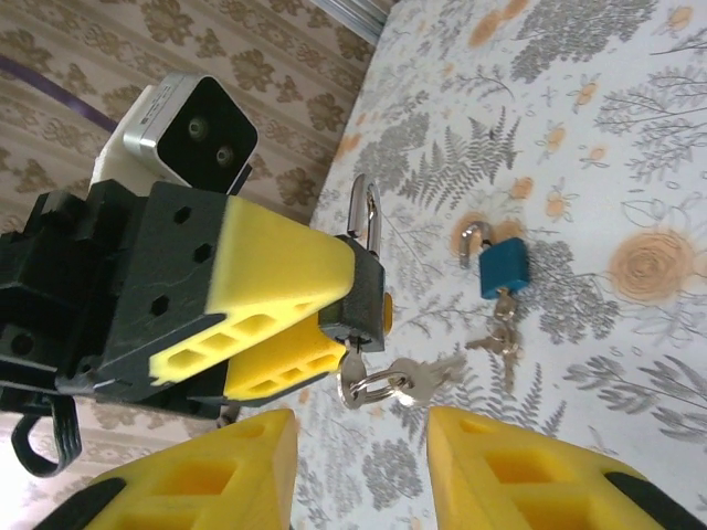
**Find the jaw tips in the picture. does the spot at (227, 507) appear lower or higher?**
lower

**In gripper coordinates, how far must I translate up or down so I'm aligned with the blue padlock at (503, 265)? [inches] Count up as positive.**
-2.2

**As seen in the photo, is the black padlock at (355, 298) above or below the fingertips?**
above

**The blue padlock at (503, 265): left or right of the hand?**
right

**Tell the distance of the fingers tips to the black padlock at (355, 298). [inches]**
1.6

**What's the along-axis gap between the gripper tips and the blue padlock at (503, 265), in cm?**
20.1

